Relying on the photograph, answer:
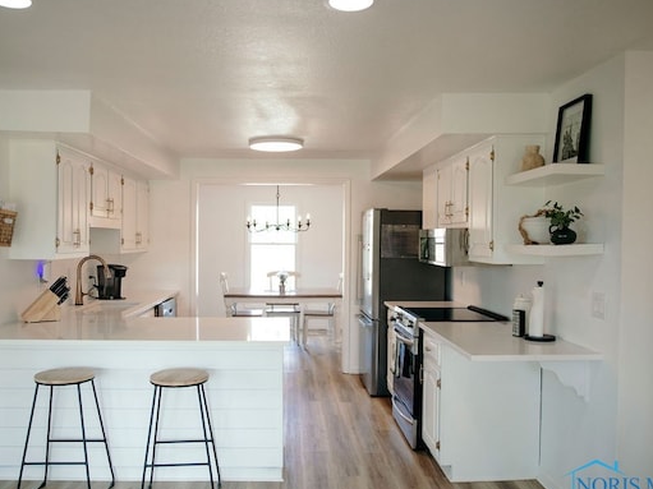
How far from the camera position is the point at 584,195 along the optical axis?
8.98 feet

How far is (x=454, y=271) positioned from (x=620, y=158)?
2356 millimetres

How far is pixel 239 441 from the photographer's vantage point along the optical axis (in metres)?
3.06

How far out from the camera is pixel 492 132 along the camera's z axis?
10.1 ft

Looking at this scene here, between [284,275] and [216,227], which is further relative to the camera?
[216,227]

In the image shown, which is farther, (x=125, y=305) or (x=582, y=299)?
(x=125, y=305)

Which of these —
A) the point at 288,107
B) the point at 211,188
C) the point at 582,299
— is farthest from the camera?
the point at 211,188

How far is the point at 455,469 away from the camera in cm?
313

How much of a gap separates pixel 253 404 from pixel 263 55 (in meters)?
2.00

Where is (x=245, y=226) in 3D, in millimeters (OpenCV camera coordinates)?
(-1303, -287, 8081)

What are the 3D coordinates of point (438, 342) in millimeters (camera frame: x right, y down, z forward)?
(704, 621, 3233)

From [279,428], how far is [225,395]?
0.39 m

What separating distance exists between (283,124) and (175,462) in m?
2.43

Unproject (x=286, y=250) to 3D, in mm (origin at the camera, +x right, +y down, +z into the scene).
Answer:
(-651, 105, 8171)

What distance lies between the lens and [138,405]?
9.89ft

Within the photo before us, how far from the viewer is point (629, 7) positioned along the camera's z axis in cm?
194

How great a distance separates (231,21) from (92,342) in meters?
1.97

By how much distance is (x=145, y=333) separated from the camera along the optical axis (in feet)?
10.1

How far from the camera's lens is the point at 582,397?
273 centimetres

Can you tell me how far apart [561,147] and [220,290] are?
6.09 meters

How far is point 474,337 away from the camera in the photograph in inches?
120

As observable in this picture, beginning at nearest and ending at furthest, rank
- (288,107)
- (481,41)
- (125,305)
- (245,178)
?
(481,41)
(288,107)
(125,305)
(245,178)

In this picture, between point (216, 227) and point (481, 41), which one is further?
point (216, 227)
